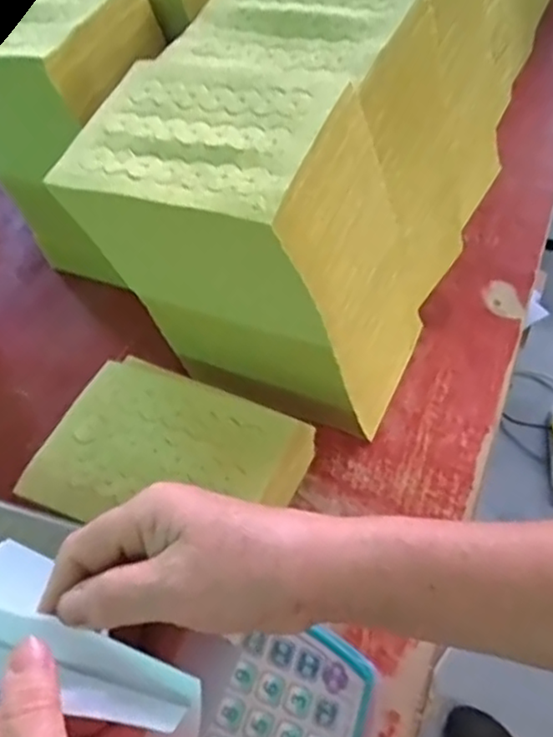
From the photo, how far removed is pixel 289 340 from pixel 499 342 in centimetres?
20.5

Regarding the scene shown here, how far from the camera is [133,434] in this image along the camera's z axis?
46.1 cm

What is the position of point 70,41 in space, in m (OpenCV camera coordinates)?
(-0.143, -0.228, 0.453)

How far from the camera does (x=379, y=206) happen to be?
45.6cm

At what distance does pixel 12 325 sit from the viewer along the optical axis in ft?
2.05

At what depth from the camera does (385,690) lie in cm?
41.1

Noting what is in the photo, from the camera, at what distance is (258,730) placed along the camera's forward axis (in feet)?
1.15

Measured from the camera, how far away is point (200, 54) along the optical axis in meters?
0.45

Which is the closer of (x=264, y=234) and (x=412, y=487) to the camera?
(x=264, y=234)

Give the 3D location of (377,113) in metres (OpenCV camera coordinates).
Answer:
(0.064, -0.163, 0.412)

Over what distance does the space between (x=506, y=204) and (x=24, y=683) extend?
1.846ft

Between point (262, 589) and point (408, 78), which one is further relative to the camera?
point (408, 78)

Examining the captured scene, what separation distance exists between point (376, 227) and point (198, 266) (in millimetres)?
131

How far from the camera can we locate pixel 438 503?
472 mm

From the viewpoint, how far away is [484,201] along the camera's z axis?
64.1 centimetres

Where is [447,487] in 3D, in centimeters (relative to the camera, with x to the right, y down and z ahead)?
(12.4, 8.5, 47.8)

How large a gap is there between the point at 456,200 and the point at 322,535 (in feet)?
1.31

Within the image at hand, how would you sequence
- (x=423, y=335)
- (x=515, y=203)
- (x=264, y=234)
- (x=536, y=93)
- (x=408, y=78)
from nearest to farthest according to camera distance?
(x=264, y=234)
(x=408, y=78)
(x=423, y=335)
(x=515, y=203)
(x=536, y=93)

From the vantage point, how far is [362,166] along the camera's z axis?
16.41 inches

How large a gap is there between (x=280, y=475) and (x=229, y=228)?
0.17 meters

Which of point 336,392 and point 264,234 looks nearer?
point 264,234

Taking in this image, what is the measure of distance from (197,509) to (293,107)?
232 mm

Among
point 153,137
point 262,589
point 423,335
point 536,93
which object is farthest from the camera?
point 536,93
